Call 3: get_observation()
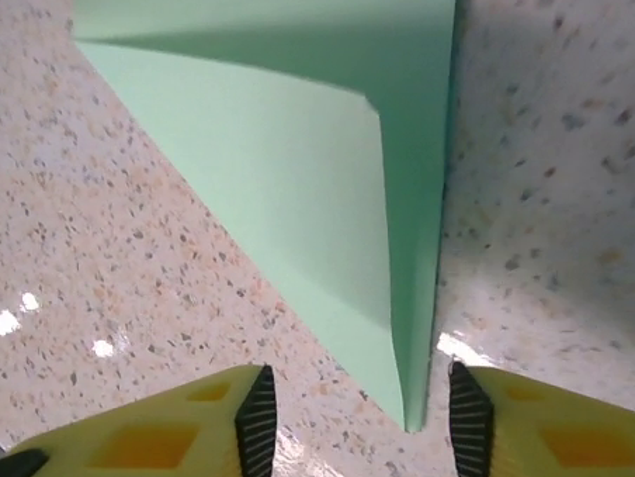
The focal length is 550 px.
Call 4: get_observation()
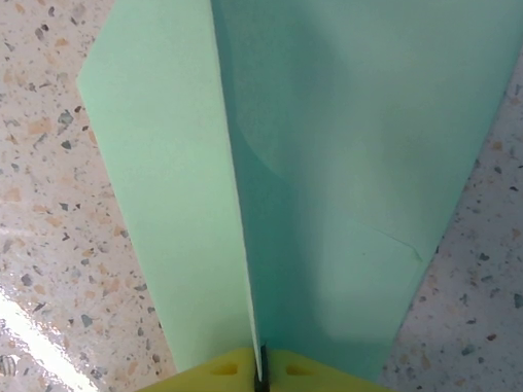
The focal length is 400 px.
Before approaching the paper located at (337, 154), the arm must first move 0.7 inches right and 1.7 inches up.
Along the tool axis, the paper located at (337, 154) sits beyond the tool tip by 1.1 inches.
